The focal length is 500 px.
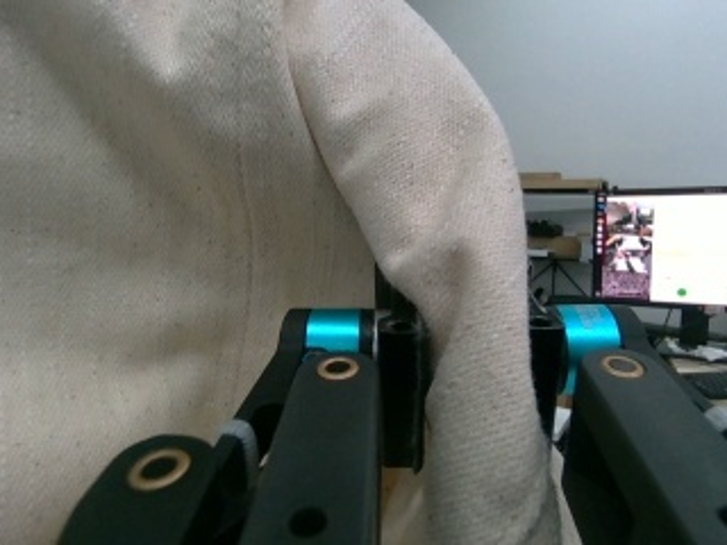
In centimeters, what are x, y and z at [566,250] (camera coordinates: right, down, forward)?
(122.4, -13.0, 289.2)

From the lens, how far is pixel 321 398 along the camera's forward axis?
6.6 cm

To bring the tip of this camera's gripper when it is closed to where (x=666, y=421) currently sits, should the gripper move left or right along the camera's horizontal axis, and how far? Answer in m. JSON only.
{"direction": "right", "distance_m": 0.021}

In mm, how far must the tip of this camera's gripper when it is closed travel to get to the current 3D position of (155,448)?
68

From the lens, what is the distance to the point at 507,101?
3.13 meters

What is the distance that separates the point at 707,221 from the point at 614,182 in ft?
5.04

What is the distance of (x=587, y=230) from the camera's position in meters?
2.99

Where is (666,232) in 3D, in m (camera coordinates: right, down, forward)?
(0.927, -0.122, 1.442)

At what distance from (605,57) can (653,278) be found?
1.87 meters

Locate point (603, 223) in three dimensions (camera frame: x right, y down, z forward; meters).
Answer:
(0.772, -0.157, 1.538)

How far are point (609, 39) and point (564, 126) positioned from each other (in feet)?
1.72

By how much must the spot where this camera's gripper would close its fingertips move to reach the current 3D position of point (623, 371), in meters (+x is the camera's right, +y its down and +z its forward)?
(0.022, 0.008, -0.041)

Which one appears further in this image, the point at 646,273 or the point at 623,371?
the point at 646,273

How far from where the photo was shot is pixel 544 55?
9.699ft

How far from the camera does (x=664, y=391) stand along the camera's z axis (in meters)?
0.06

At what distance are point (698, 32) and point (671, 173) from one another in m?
0.74

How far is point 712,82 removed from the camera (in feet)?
8.09

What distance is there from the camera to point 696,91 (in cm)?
251.3

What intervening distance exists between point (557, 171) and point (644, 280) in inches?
65.60

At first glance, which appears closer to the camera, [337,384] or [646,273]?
[337,384]

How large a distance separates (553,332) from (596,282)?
1.66 meters

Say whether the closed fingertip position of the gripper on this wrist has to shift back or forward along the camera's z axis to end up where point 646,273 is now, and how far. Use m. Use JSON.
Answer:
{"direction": "forward", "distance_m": 1.374}

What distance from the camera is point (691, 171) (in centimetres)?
256.0

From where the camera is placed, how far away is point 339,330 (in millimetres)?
89
